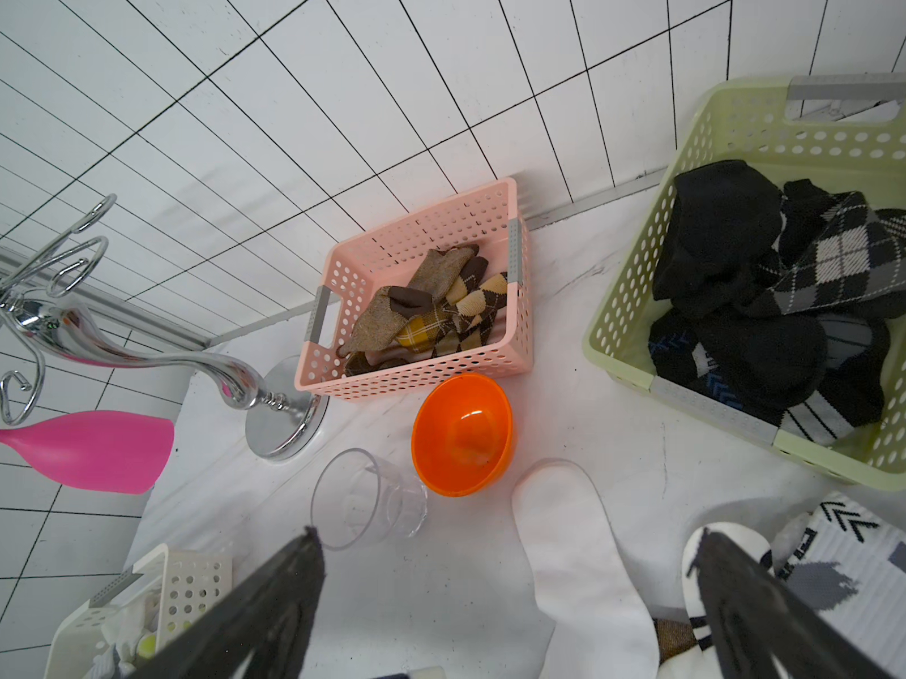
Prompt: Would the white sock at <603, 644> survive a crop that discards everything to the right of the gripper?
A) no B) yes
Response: A

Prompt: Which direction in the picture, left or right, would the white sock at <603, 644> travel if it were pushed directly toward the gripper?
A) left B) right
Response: A

